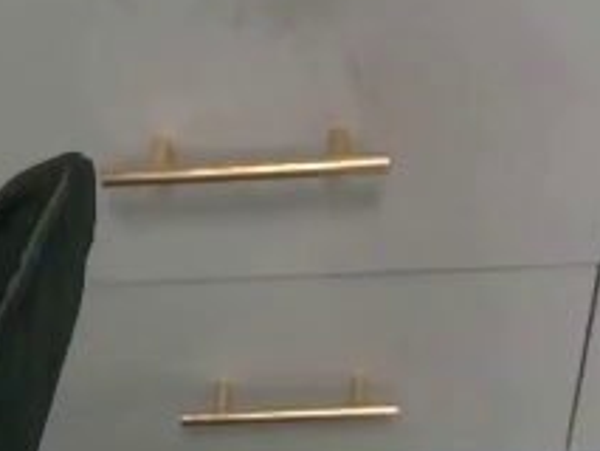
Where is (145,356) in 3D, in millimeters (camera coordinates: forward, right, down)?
(650, -105, 90)

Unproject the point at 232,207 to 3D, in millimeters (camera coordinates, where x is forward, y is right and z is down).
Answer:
(539, -38, -11)

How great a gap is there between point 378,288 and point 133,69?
21.5 cm

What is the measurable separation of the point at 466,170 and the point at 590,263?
4.55 inches

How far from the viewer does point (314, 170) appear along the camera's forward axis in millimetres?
495

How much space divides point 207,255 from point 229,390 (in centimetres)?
14.5

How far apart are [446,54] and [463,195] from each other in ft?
0.33

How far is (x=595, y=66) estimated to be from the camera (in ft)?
1.49

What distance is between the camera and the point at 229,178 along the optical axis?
50.2 centimetres

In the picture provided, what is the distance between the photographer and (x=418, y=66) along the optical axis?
18.13 inches

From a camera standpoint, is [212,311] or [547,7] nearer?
[547,7]

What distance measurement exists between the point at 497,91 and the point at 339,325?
21.4 cm

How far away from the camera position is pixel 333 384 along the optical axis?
67.1 cm

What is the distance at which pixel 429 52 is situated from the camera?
0.45 meters

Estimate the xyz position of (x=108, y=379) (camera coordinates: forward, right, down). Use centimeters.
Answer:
(67.2, -13.4, 10.9)

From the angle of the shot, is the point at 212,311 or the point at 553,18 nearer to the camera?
the point at 553,18

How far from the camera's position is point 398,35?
447 mm

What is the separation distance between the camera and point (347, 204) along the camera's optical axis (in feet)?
1.75

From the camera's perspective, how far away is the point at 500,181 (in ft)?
1.69

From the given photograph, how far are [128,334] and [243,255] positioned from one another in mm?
115
